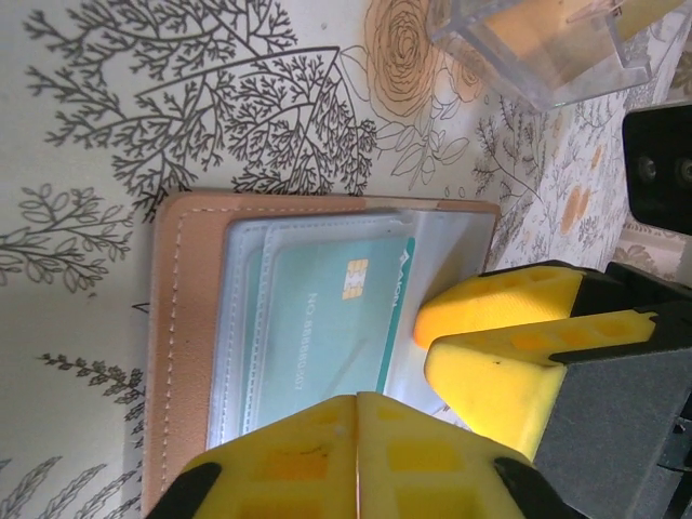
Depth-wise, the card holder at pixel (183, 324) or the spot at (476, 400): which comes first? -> The card holder at pixel (183, 324)
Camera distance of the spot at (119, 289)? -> 3.0 in
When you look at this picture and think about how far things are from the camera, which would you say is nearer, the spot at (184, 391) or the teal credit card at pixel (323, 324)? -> The spot at (184, 391)
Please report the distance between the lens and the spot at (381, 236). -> 4.8 in
